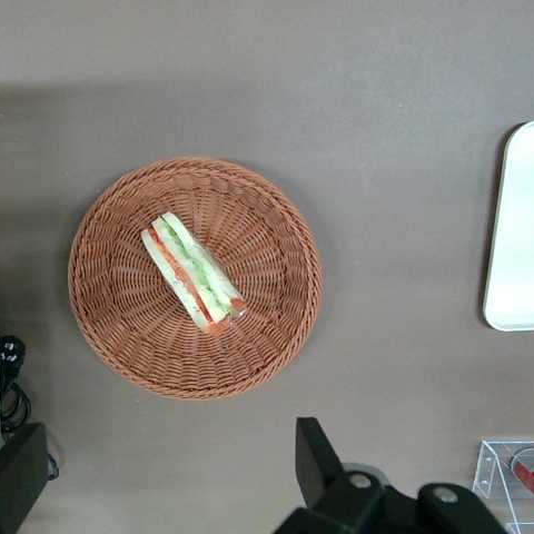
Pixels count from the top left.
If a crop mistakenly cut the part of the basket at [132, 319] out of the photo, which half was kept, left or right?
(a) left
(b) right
(b)
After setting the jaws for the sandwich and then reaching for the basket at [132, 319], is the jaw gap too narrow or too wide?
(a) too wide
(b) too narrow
(b)
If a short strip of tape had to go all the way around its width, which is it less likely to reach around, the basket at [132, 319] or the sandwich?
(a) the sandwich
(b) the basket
(b)
